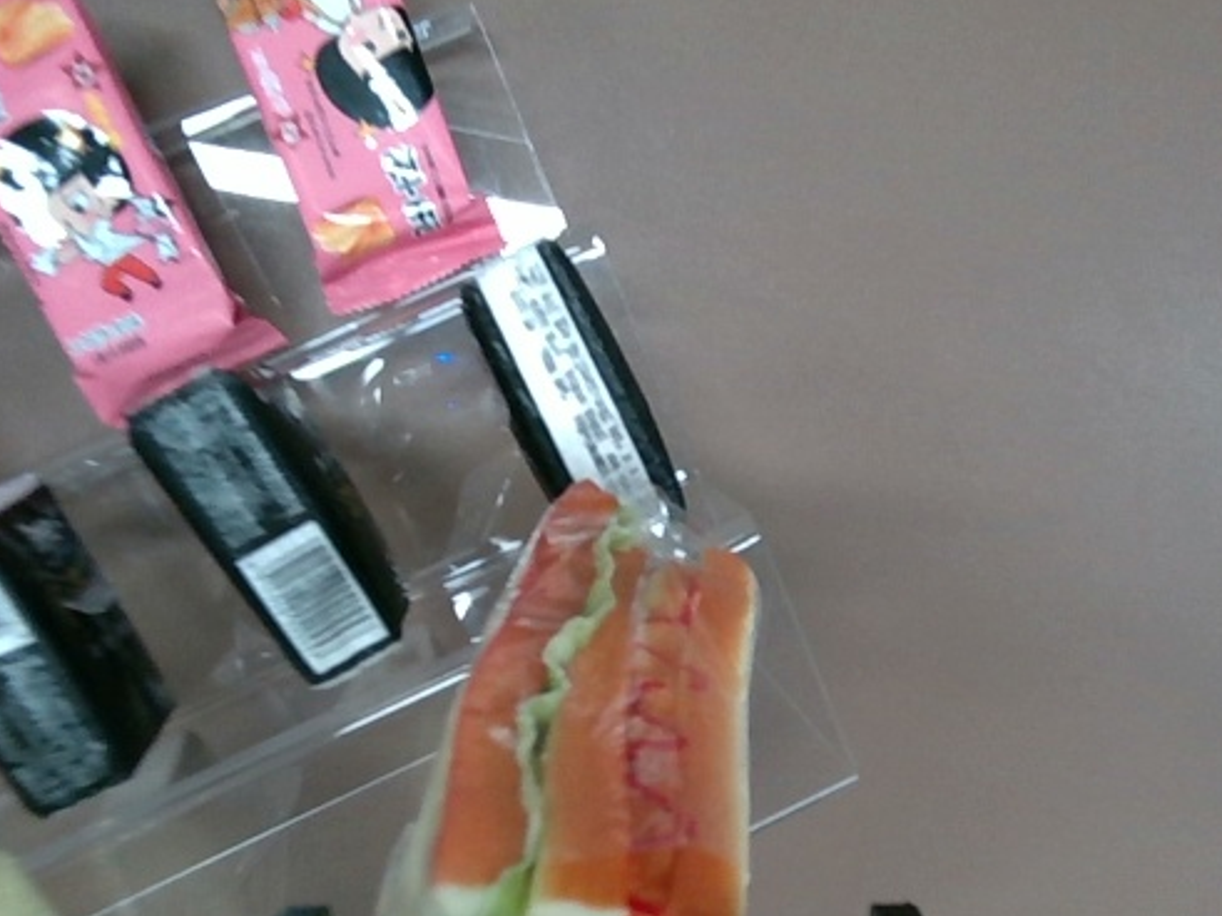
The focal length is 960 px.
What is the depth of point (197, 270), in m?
0.270
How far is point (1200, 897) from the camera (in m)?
0.471
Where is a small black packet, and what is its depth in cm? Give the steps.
Position in the image: (242, 464)
Edge pixels: (185, 386), (380, 653)
Size in the image = √((380 − 185)² + (653 − 386)²) = 331 px
True size ≈ 7.3 cm
Distance = focal length × true size ÷ size in the image = 960 × 7.3 ÷ 331 = 21.2 cm
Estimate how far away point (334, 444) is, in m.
0.348
